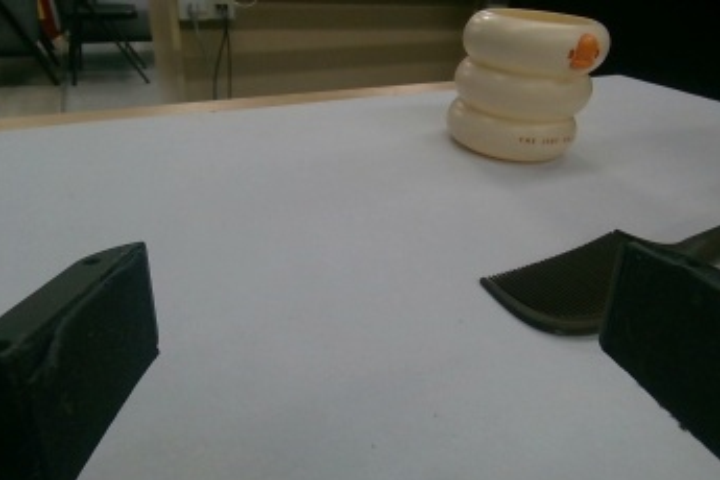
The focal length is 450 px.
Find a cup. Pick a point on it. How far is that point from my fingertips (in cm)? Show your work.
Where the fingertips would meet: pixel (370, 258), depth ~ 11.2 cm
Cup: pixel (526, 86), depth ~ 32.0 cm
Ahead = object depth - fingertip depth = 32.0 - 11.2 = 20.8 cm
Right of the fingertips ~ 13.0 cm
Down from the fingertips ~ -11.9 cm
Distance = sqrt(ahead**2 + right**2 + down**2) = sqrt(20.8**2 + 13.0**2 + (-11.9)**2) = 27.3 cm
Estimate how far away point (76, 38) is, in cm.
312.5
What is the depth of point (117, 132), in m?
0.371
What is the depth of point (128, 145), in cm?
35.0
